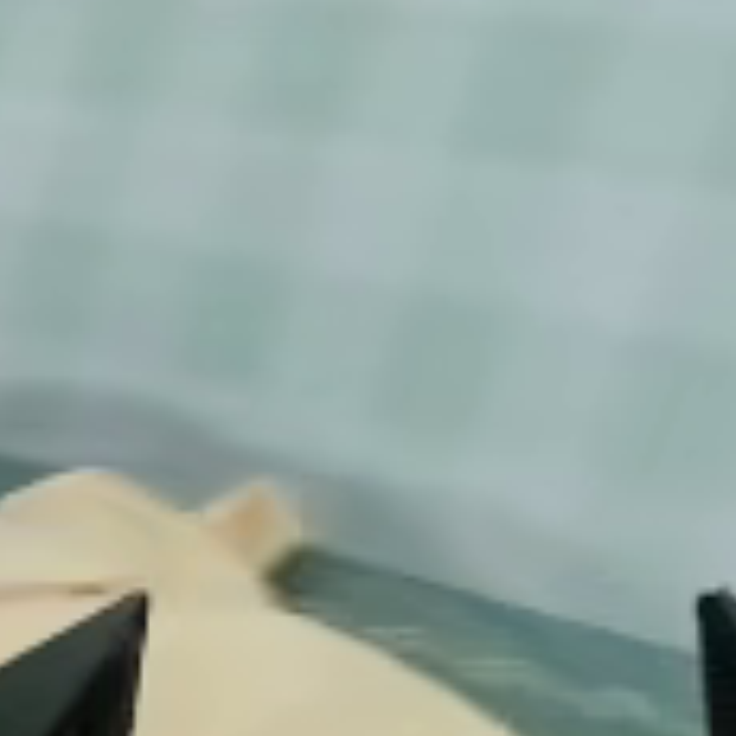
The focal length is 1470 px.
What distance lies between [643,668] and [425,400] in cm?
9.9

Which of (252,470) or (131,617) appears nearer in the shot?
(131,617)

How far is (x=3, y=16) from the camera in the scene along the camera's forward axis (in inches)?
20.72

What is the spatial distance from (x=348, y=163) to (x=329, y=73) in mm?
30

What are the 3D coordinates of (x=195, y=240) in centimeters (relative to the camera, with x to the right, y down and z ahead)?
(-5.6, -4.2, 47.9)

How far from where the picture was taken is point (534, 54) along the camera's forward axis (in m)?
0.413

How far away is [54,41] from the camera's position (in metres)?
0.514

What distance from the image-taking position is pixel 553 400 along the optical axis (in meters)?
0.404

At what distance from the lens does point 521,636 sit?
1.331 ft

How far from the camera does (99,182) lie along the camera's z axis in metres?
0.503

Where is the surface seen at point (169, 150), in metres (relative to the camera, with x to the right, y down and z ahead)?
(-0.066, -0.072, 0.486)

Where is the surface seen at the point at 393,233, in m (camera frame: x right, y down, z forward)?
(0.008, -0.040, 0.437)

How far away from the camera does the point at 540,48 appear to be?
0.411 metres

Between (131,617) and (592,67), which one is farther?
(592,67)

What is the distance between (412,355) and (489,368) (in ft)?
0.086

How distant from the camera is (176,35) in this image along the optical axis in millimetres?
485

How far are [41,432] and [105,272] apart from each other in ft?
0.204

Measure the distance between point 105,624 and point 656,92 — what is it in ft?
0.849

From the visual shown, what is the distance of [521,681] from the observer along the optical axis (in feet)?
1.328

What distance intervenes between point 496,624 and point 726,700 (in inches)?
9.02
